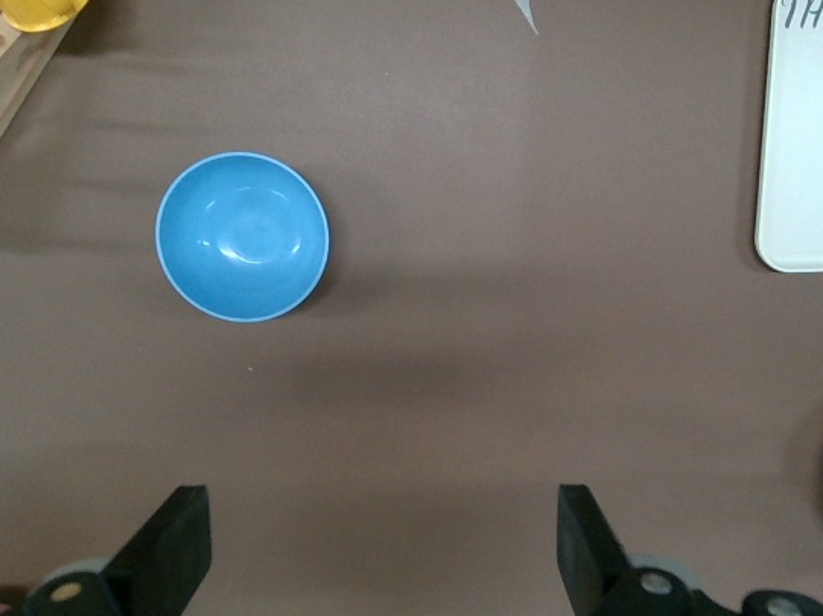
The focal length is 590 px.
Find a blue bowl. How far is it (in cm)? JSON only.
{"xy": [242, 236], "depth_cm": 50.3}
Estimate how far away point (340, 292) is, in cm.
52.6
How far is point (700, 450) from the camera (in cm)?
57.1
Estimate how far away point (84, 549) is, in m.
0.55
